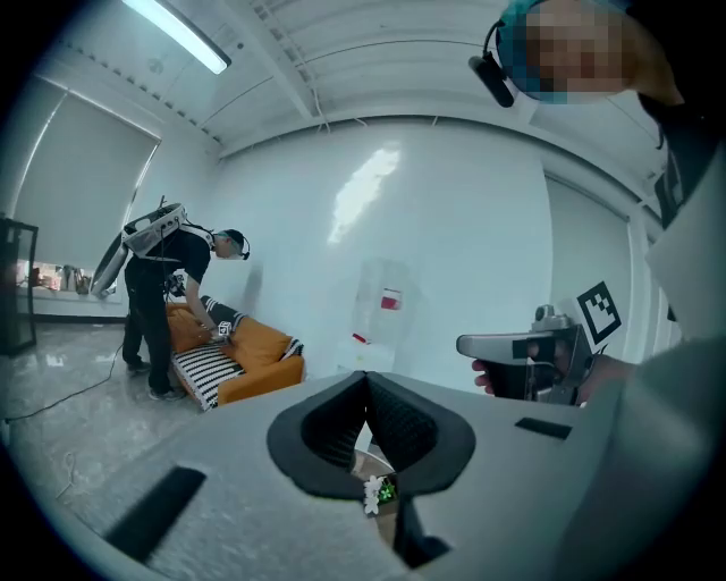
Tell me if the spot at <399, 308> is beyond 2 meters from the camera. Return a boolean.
false
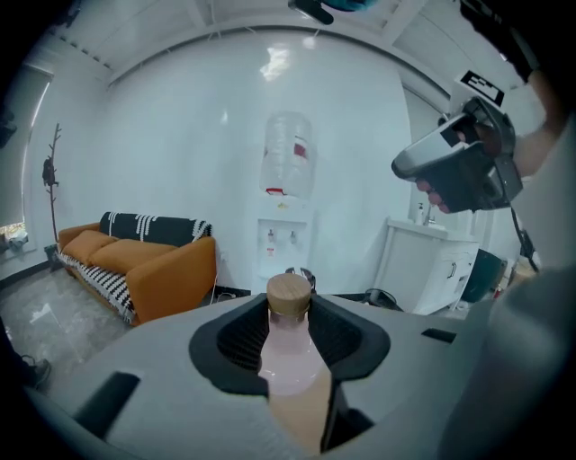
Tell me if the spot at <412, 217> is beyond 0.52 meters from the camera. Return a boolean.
true
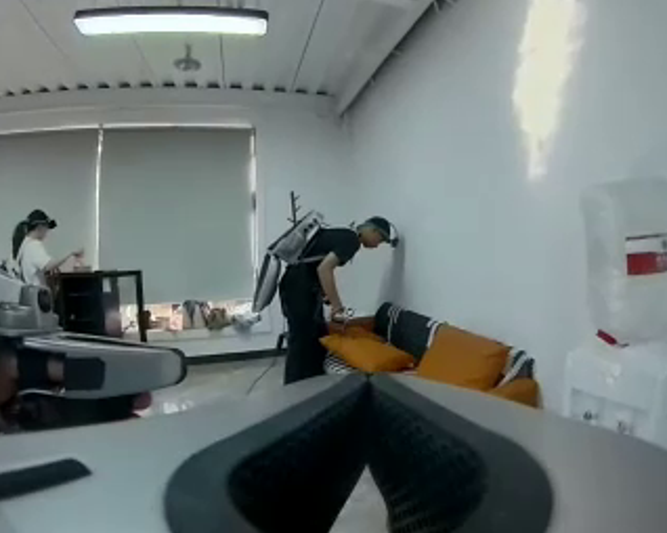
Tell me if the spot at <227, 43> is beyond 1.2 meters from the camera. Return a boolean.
true
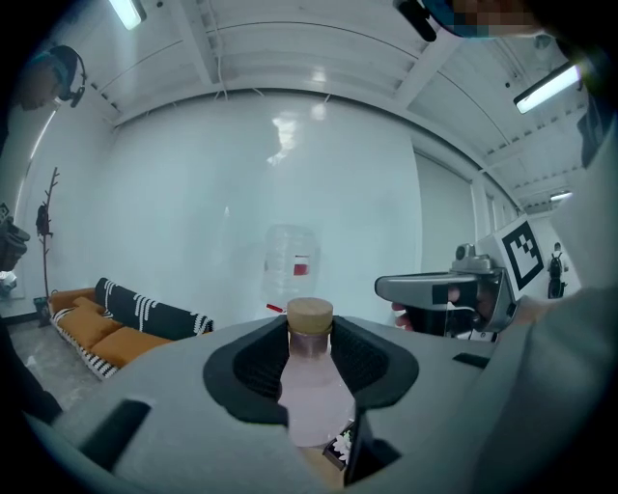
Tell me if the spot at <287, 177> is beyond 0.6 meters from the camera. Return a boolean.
true
